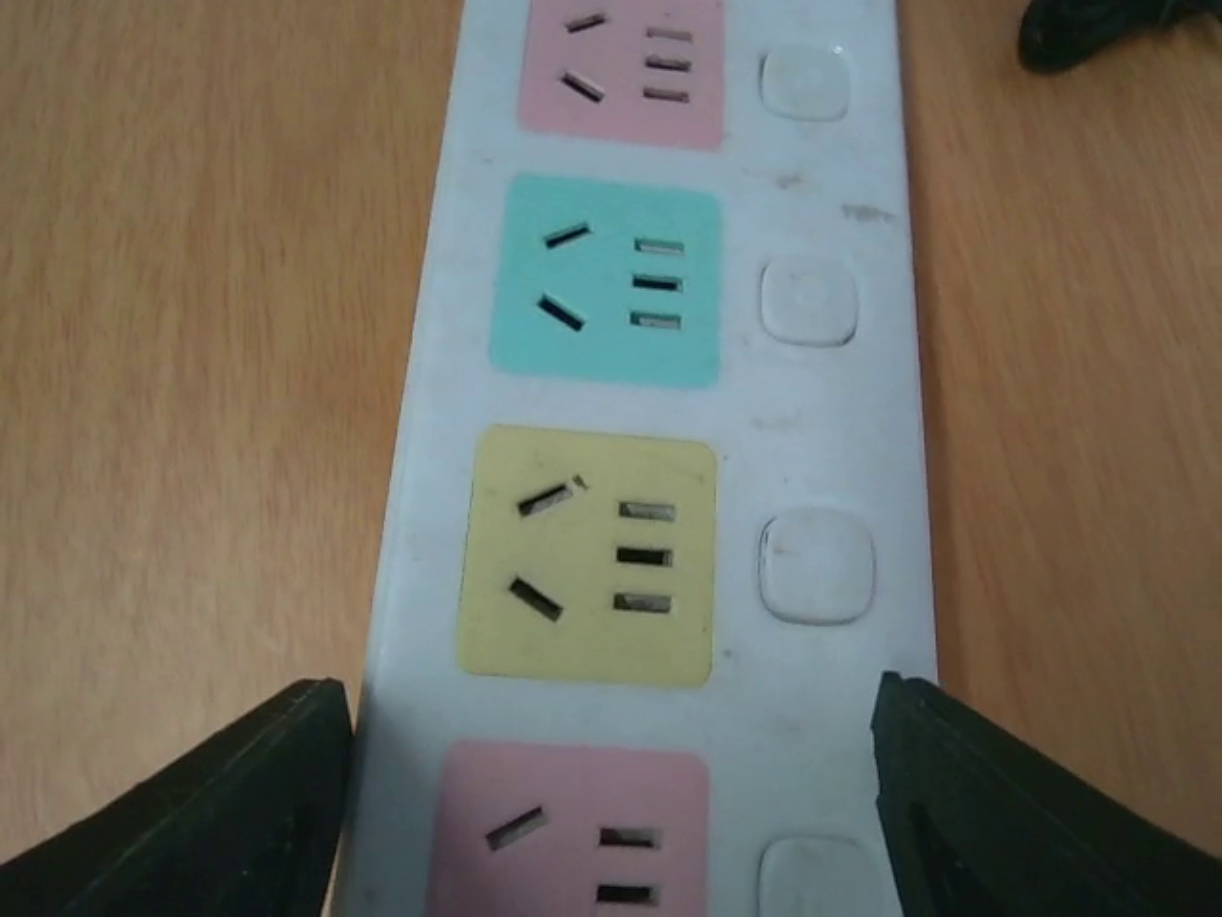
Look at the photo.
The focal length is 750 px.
Looking at the socket seen at (587, 574), how wide is it?
[1] 5.8 cm
[2] 1.9 cm
[3] 3.3 cm
3
Along the viewing direction, how far away is the long white plastic power strip?
[1] 4.7 cm
[2] 10.1 cm
2
